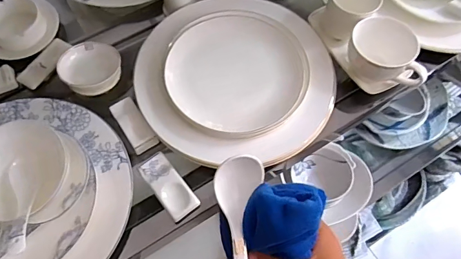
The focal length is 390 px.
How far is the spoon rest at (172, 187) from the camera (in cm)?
47.0
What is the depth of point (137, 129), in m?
0.494
